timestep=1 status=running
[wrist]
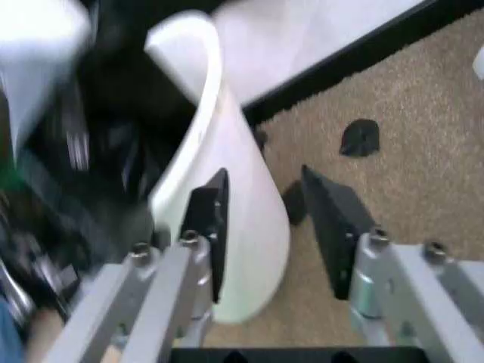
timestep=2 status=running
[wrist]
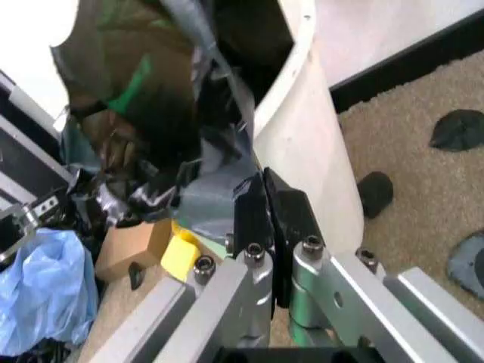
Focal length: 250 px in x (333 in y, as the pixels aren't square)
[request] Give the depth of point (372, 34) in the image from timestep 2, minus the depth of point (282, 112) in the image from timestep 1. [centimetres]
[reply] -10.6 centimetres.
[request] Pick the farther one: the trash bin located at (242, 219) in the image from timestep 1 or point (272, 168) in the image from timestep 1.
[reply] Point (272, 168) in the image from timestep 1.
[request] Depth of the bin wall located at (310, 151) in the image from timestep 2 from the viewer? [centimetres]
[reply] 23.5 centimetres.
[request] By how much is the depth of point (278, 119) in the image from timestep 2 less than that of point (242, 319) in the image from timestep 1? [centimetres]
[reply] 18.9 centimetres.
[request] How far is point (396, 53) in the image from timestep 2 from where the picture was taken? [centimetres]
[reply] 43.5 centimetres.
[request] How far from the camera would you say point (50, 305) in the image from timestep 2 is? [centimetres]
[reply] 70.1 centimetres.
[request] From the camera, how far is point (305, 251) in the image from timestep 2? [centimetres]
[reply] 9.0 centimetres.
